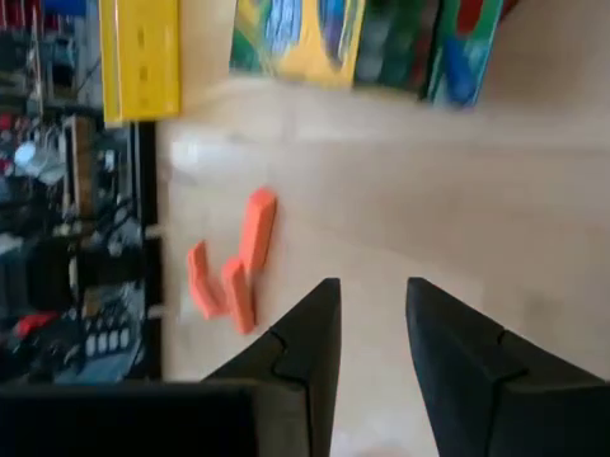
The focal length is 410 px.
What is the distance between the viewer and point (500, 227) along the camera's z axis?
0.136m

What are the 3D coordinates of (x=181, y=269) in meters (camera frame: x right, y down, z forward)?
(-0.138, 0.046, 0.476)

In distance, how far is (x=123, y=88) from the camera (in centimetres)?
41.1

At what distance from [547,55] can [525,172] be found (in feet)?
0.117

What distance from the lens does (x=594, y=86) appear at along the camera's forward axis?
0.108 m

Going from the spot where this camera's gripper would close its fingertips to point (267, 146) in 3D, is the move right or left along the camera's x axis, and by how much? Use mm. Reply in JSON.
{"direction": "left", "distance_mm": 44}

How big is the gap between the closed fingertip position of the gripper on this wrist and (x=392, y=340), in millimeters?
87

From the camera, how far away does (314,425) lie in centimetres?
6.5

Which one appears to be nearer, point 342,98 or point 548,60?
point 548,60

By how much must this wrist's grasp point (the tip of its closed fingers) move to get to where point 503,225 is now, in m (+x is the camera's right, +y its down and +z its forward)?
(0.048, -0.019, 0.026)

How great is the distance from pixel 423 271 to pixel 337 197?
2.64 inches

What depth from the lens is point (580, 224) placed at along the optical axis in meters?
0.113

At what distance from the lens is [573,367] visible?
0.193ft

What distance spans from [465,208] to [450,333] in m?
0.086

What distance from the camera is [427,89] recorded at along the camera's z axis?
0.119 meters

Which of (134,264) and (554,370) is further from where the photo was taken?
(134,264)

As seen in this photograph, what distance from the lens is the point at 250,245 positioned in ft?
0.927

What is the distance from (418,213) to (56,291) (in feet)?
1.575

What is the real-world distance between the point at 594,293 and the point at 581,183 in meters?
0.032

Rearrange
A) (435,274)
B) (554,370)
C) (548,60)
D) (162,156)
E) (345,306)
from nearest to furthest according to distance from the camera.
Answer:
(554,370) → (548,60) → (435,274) → (345,306) → (162,156)

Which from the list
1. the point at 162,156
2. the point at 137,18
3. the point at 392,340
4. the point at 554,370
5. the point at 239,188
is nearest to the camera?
the point at 554,370

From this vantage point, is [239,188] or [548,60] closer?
[548,60]

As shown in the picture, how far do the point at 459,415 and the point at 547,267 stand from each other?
7.4cm

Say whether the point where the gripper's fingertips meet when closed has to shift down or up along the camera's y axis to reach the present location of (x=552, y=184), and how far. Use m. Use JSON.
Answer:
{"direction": "up", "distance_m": 0.031}

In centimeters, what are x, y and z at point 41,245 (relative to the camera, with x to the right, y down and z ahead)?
(-30.3, 2.0, 49.9)

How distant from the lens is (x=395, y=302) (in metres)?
0.182

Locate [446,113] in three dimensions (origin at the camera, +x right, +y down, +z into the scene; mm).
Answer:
(54, -43, 152)
